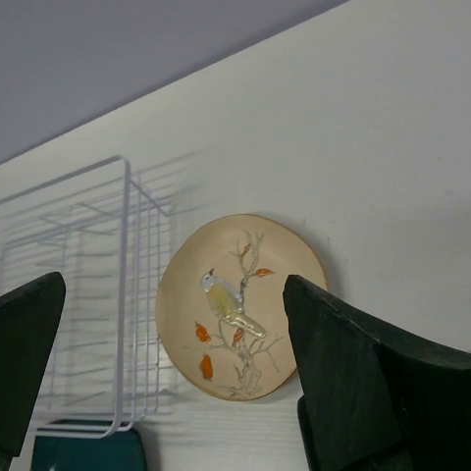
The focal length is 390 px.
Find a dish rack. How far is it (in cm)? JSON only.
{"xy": [94, 225], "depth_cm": 61.6}
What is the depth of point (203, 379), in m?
0.437
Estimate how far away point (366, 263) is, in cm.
39.8
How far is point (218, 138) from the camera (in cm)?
54.9
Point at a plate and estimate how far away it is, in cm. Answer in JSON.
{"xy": [221, 313], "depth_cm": 45.6}
